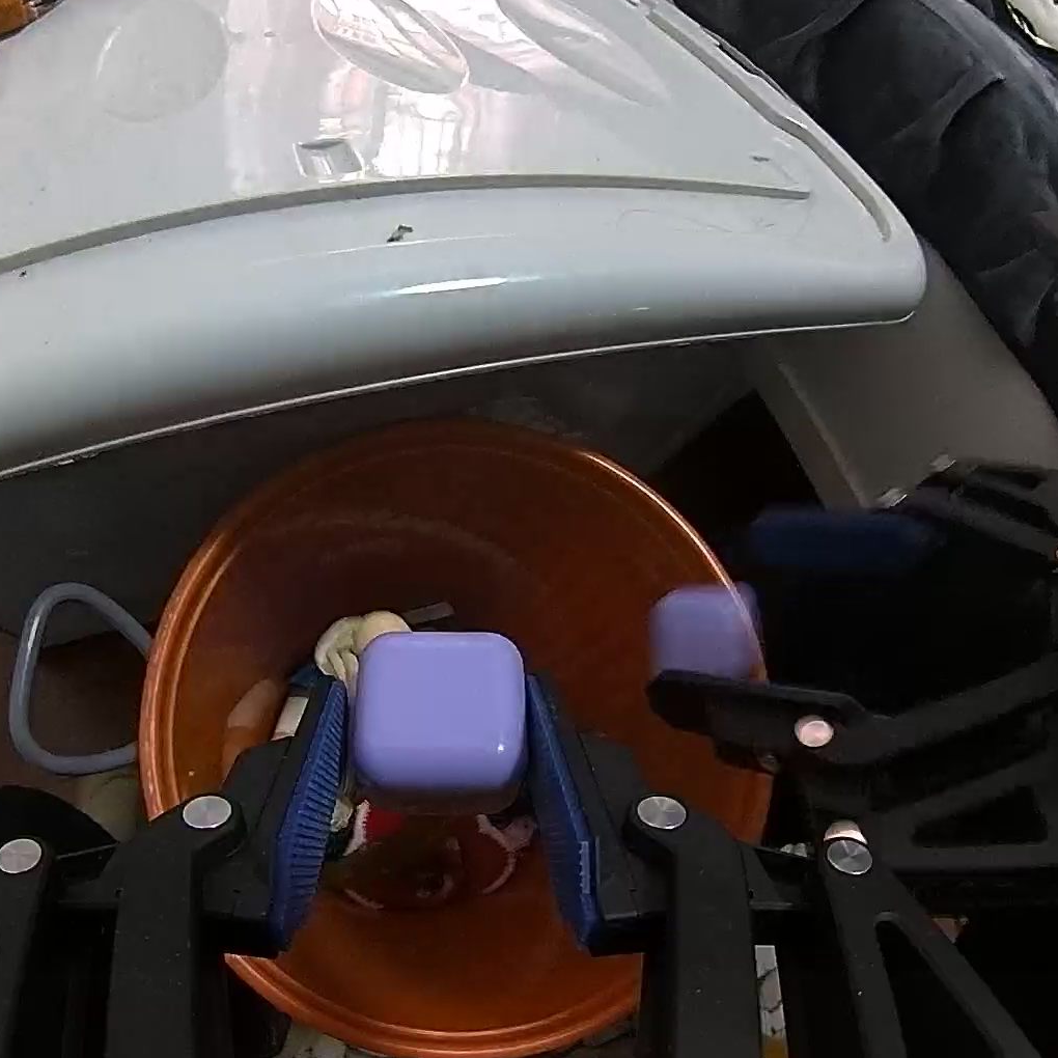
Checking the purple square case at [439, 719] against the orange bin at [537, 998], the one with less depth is the purple square case.
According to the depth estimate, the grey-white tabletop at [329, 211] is 0.185 metres from the camera.
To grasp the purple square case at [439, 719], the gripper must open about 0.031 metres.
